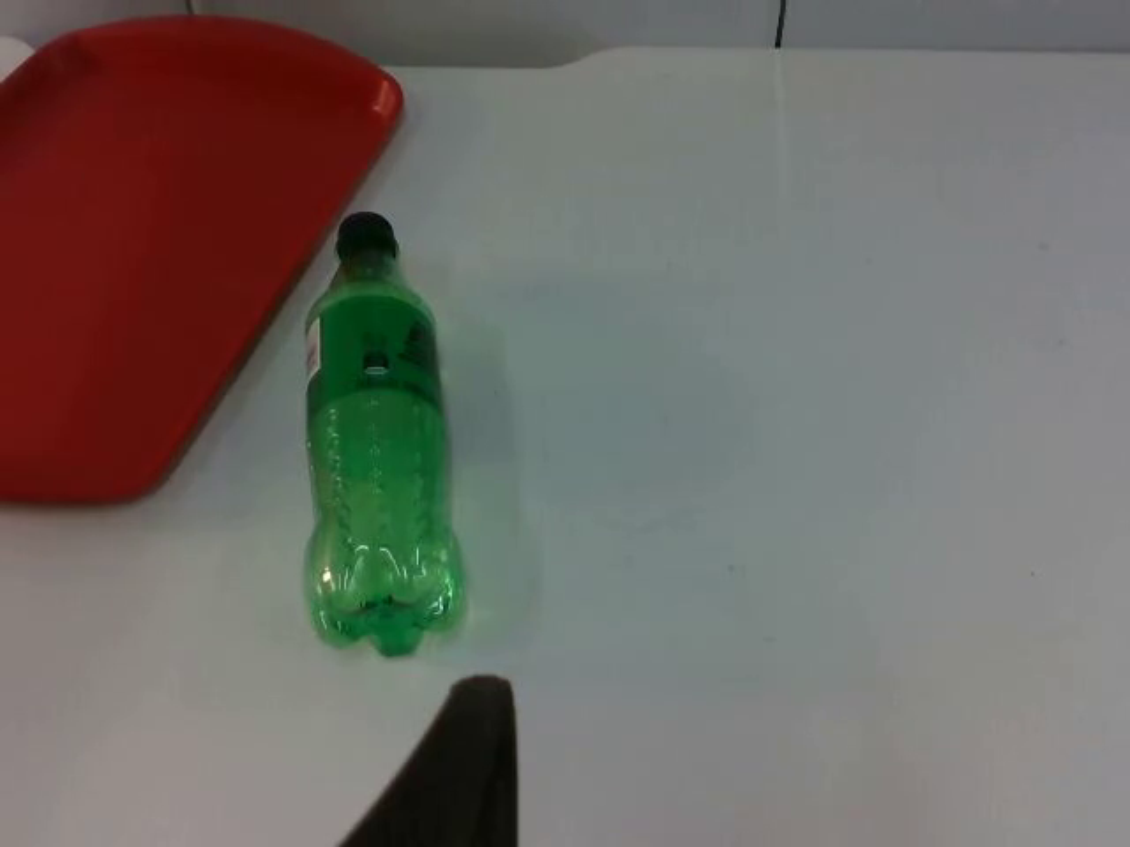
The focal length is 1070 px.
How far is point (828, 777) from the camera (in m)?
0.399
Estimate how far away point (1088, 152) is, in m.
0.641
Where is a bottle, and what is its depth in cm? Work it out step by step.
Location: (382, 551)
Edge pixels: (308, 434), (445, 434)
Size in the image = 445 - 308 = 137 px
Actual size: about 5.7 cm
Distance = focal length * actual size / size in the image = 1070 * 5.7 / 137 = 44.5 cm
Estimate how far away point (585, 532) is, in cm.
47.3
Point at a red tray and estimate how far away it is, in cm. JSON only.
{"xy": [186, 154], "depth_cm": 65.6}
